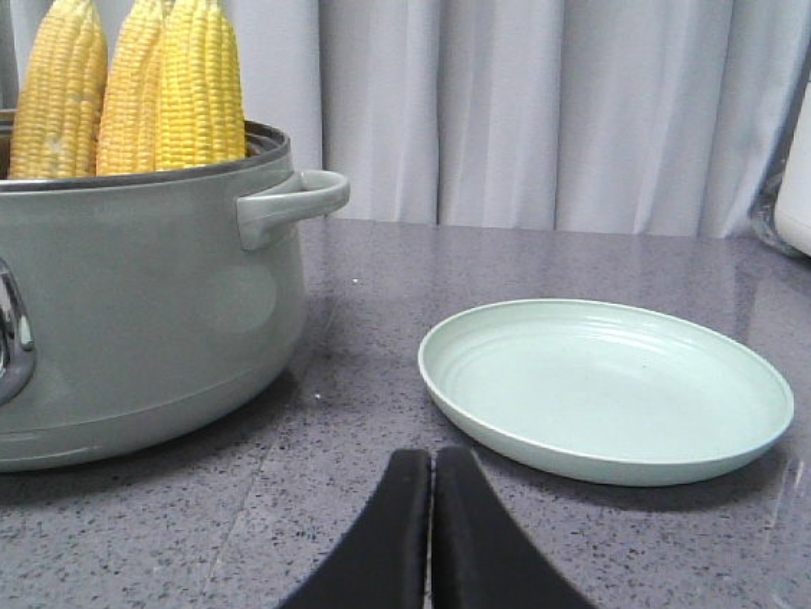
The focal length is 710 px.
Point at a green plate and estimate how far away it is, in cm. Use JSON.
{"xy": [597, 392], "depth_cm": 41.1}
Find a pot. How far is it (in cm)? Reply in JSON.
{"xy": [140, 301], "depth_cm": 29.3}
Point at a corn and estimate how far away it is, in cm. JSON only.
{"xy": [56, 121], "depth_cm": 40.9}
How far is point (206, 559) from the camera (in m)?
0.28
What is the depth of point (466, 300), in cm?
56.7
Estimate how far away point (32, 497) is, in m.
0.31
